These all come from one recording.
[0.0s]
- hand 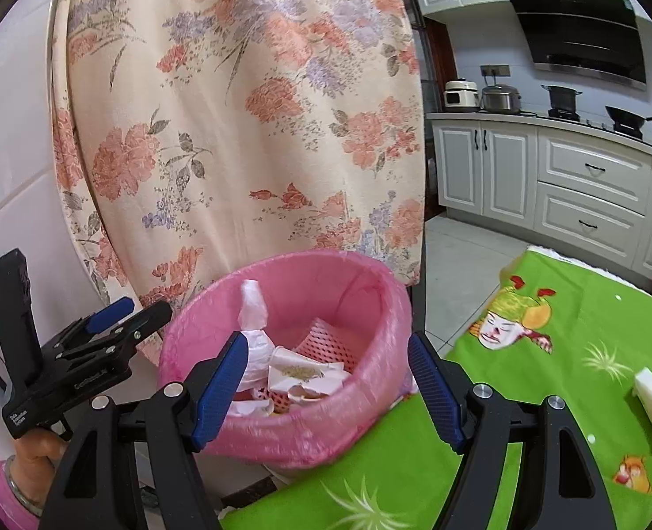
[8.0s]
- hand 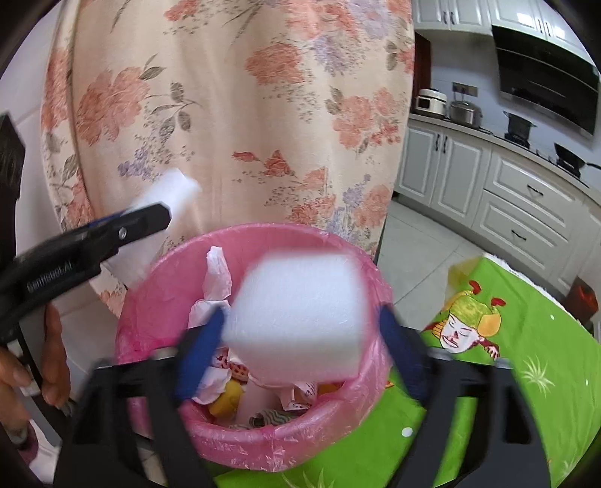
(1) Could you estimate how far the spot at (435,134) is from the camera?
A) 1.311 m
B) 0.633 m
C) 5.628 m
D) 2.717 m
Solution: A)
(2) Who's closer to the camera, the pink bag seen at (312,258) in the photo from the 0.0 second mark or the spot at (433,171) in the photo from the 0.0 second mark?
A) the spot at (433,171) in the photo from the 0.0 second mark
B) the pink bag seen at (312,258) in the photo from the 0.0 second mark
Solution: B)
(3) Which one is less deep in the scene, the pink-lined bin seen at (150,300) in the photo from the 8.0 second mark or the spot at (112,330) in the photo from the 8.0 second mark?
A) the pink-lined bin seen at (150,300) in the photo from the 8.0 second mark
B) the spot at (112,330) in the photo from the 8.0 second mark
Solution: A)
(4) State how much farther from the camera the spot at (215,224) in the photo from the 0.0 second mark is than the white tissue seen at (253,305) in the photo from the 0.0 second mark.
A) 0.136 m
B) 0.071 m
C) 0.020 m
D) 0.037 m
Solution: B)
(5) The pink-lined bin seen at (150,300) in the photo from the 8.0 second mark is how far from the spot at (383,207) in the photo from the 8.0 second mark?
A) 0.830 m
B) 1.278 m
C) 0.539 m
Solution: C)
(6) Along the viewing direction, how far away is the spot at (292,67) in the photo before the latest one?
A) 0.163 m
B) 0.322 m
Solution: B)
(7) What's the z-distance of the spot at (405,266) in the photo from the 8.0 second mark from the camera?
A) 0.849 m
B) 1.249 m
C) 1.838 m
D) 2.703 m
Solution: B)
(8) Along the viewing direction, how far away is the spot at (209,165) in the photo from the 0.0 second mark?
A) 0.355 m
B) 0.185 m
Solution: A)
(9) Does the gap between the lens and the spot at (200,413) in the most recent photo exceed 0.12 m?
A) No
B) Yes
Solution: B)
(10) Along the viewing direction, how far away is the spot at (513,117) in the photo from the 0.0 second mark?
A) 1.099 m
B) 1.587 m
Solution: A)
